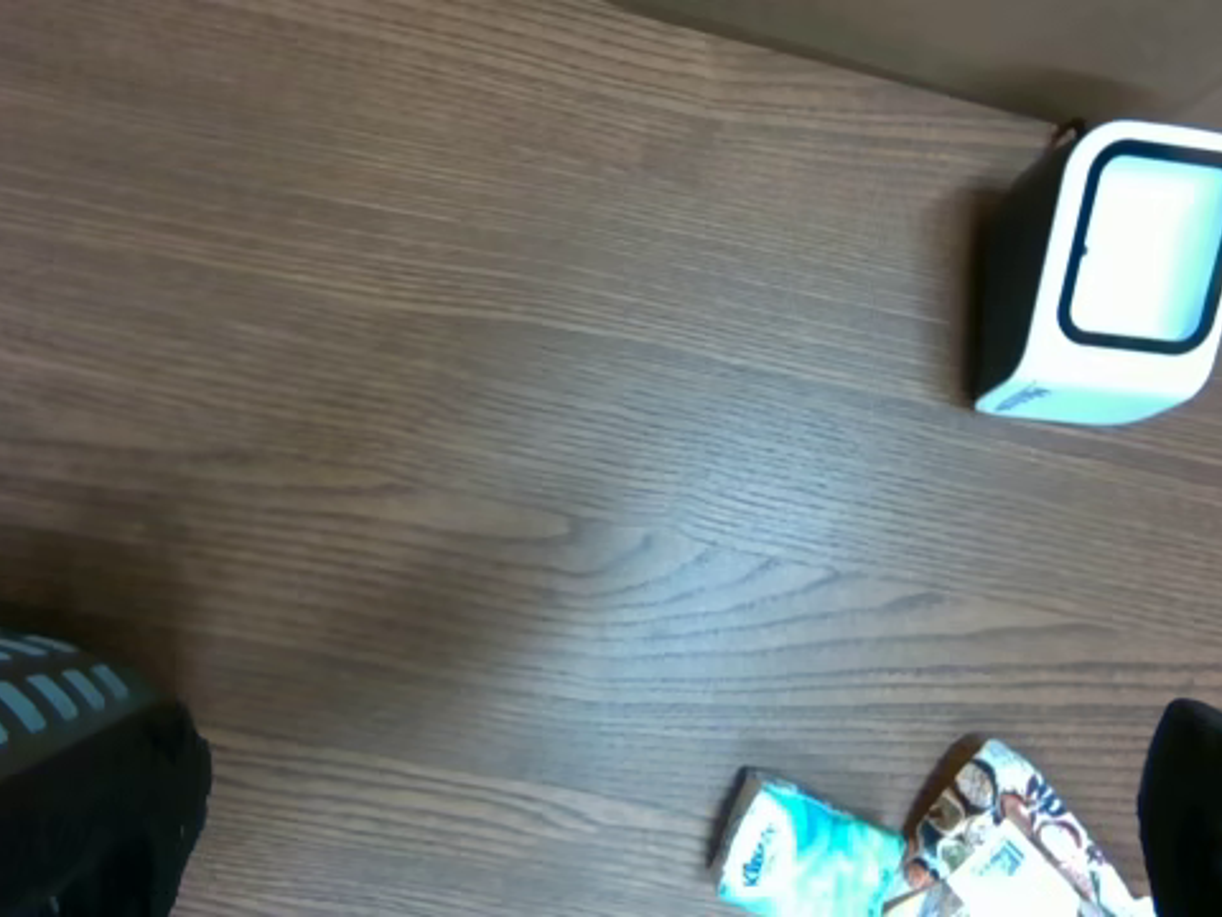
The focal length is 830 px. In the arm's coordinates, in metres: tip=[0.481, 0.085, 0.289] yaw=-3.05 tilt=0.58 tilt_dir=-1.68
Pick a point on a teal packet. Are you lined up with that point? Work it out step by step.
Teal packet: pixel (808, 864)
Spot straight below the gripper: (542, 600)
Offset right in the image ≈ 0.116 m
Offset up in the image ≈ -0.113 m
Image right, in the arm's axes = (cos(yaw), sin(yaw)) = (cos(-3.05), sin(-3.05)) = (-0.996, -0.091)
Image up, in the arm's axes = (-sin(yaw), cos(yaw)) = (0.091, -0.996)
Move = offset right × image right + offset up × image up = 0.116 × (-0.996, -0.091) + (-0.113) × (0.091, -0.996) = (-0.126, 0.102) m
Target = tip + move = (0.481, 0.085) + (-0.126, 0.102) = (0.355, 0.187) m
Distance to move = √((-0.126)² + 0.102²) = 0.162 m
Lined up (within 0.02 m)? 0.162 ≥ 0.02, so no
